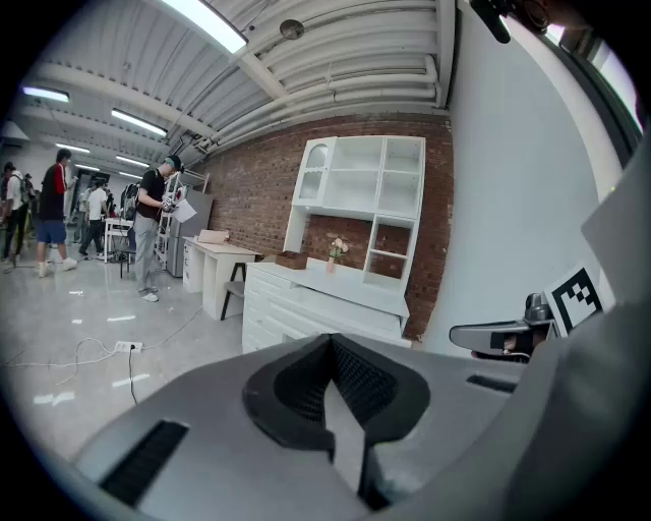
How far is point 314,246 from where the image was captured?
1.523 metres

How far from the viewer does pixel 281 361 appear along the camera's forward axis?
67 mm

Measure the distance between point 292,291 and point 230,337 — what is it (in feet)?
3.038

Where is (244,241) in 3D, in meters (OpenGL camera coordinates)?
(-1.123, 0.233, -1.960)

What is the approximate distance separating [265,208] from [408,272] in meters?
1.727

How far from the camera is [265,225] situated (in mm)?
1805

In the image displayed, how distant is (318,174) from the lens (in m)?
1.177

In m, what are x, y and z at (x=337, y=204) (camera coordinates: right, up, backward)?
(0.097, 0.497, -1.349)

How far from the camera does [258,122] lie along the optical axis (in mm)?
1627

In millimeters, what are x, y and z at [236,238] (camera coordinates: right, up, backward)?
(-1306, 291, -2040)

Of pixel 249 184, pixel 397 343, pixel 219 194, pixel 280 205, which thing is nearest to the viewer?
pixel 397 343

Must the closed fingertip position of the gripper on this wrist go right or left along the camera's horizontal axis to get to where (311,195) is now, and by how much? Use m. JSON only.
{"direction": "left", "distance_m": 0.128}

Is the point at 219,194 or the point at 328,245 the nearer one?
the point at 328,245

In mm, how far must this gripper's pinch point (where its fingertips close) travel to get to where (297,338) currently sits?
509

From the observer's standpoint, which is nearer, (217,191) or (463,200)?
(463,200)

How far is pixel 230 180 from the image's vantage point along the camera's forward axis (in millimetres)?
2191

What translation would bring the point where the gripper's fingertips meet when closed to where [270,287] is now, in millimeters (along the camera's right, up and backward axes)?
(-347, -120, -775)

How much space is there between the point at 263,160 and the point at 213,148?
150.5 cm

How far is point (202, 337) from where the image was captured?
103.6 cm

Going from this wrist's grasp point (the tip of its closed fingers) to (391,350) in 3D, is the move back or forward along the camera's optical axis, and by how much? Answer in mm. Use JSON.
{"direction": "back", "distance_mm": 31}

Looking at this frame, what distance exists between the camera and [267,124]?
1677 mm

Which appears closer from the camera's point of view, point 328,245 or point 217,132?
point 328,245

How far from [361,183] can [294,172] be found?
2.856 ft

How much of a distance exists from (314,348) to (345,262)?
1.323 meters

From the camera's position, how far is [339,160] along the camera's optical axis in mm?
1223

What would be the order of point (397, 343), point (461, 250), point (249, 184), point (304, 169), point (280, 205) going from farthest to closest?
1. point (249, 184)
2. point (280, 205)
3. point (304, 169)
4. point (461, 250)
5. point (397, 343)

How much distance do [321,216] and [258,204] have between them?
968 millimetres
